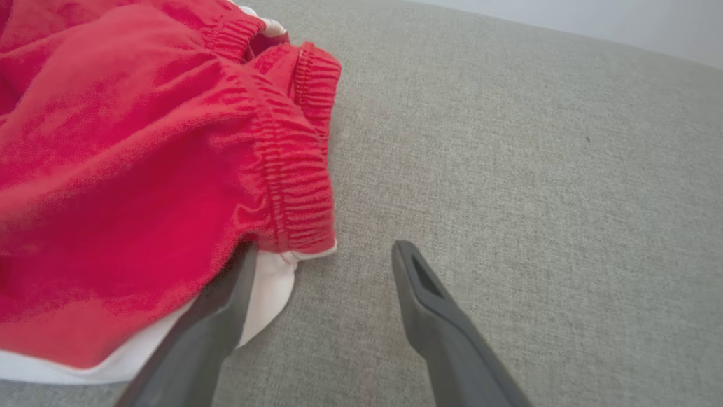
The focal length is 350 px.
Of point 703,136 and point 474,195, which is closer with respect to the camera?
point 474,195

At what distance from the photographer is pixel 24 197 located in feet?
0.236

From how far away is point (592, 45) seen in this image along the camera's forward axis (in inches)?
10.48

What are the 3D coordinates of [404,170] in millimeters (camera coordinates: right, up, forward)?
(19, 14, 156)

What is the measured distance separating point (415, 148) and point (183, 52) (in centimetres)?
10.7

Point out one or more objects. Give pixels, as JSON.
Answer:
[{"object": "elastic waistband", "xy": [292, 174]}]

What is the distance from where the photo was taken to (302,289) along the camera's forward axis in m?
0.121

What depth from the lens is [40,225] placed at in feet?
0.248

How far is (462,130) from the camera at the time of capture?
177 millimetres

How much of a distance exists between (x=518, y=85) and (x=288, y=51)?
14.5cm

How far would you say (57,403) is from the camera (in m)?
0.094

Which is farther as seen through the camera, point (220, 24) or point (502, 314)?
point (220, 24)

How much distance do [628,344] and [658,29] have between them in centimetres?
43.5

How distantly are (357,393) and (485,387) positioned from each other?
53 mm

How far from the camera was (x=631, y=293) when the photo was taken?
0.137m

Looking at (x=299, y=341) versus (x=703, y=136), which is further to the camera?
(x=703, y=136)

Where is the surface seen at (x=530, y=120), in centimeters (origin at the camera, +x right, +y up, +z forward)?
(8.9, 4.4, 19.0)

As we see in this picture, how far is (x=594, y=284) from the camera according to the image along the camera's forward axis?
0.449 feet
